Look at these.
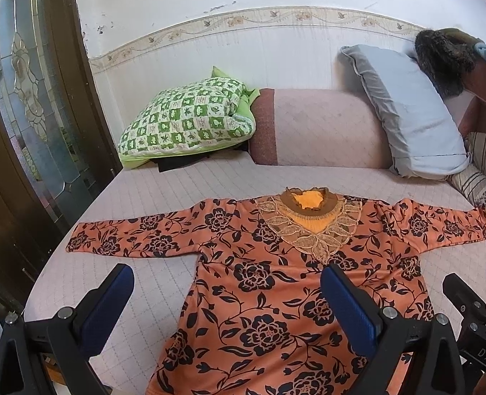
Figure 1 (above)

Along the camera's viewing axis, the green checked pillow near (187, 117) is 25.1 in out.
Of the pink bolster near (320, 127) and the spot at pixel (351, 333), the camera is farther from the pink bolster near (320, 127).
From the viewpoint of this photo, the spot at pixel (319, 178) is 26.2 in away.
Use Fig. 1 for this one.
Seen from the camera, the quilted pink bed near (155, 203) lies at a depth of 24.5 in.
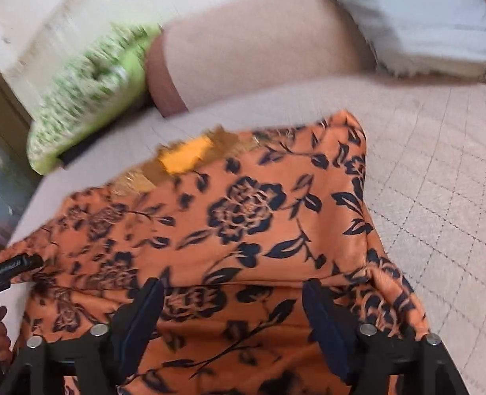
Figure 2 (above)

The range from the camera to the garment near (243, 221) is 8.6 in.
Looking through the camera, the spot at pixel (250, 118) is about 15.2 in away.
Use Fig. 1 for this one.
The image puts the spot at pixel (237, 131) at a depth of 25.0 in.
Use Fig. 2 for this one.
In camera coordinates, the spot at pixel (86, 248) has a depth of 10.8 in.
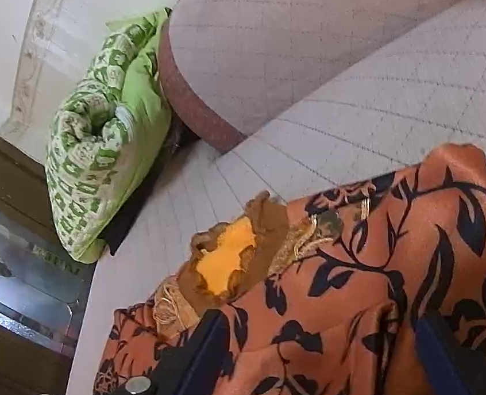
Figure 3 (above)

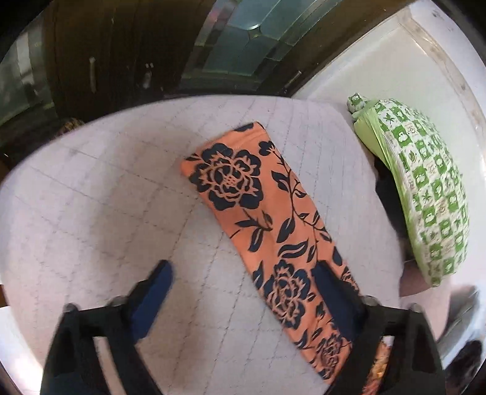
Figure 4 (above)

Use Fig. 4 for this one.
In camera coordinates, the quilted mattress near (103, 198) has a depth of 5.0 in.
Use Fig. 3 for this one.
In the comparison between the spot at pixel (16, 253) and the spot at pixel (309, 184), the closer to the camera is the spot at pixel (309, 184).
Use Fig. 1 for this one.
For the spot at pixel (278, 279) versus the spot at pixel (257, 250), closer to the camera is the spot at pixel (278, 279).
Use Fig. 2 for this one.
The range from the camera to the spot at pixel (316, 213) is 7.7 in.
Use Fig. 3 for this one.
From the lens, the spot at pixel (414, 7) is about 11.4 in away.
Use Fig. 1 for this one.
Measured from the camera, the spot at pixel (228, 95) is 29.0 in away.
